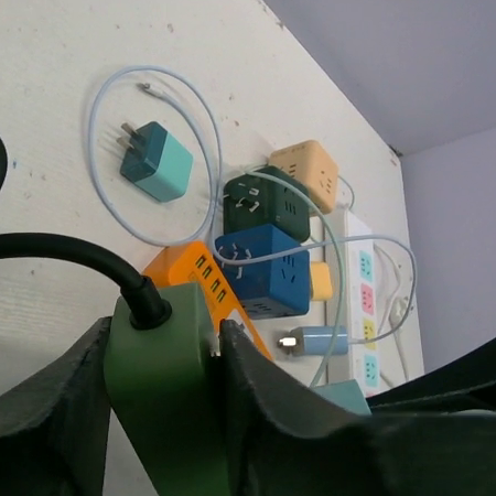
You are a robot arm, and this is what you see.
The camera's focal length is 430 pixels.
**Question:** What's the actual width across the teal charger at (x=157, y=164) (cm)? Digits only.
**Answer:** 5.9

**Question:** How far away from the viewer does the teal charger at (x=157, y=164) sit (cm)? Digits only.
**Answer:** 29.4

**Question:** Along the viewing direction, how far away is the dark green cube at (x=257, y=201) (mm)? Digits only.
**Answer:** 359

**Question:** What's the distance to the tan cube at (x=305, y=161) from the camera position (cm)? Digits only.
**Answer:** 41.3

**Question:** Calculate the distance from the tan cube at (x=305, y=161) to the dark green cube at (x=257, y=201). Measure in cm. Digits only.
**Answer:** 8.9

